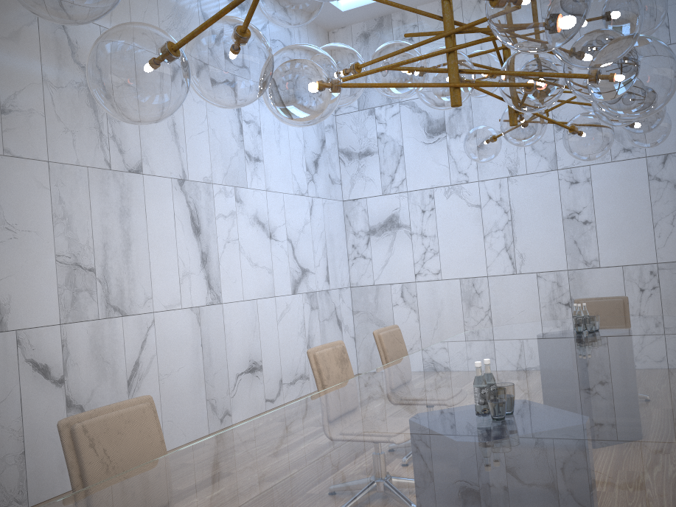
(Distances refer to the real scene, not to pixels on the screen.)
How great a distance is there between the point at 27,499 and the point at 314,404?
275 centimetres

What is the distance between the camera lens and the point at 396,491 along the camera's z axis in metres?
1.79

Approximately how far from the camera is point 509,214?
8.37m

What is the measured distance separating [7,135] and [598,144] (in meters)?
4.00

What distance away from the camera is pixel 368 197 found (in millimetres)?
9276

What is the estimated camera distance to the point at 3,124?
471 cm

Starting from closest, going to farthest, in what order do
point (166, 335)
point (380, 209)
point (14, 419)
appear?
point (14, 419), point (166, 335), point (380, 209)

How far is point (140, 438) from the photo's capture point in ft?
8.82

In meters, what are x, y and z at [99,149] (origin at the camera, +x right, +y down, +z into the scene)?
(-2.00, -0.87, 5.48)

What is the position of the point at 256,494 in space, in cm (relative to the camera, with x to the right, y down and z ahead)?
(-23, 69, 187)

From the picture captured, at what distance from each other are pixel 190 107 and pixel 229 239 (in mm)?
1420

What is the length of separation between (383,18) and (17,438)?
7.08 m

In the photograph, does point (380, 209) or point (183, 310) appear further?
point (380, 209)

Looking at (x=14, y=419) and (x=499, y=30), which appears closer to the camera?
(x=499, y=30)

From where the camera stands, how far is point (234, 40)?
1.95m

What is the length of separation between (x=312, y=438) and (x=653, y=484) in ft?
3.94

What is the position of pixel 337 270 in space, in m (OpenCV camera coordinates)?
(-0.01, 0.23, 9.11)

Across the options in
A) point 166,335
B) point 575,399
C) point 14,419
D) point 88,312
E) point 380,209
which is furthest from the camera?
point 380,209

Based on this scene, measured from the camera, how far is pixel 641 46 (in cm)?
209

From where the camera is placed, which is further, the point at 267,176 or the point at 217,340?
the point at 267,176

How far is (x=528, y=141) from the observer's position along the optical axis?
396 centimetres

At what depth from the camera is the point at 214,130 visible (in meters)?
6.92

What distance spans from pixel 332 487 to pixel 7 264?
3656mm
